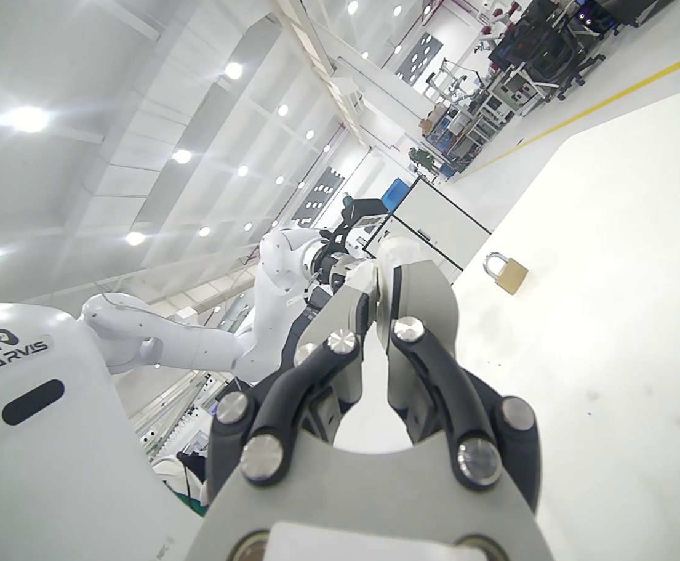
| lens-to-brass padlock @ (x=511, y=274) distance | 41.4 cm. |
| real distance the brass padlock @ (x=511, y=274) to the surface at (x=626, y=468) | 28.0 cm. |
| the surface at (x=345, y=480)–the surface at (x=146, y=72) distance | 402.9 cm. |
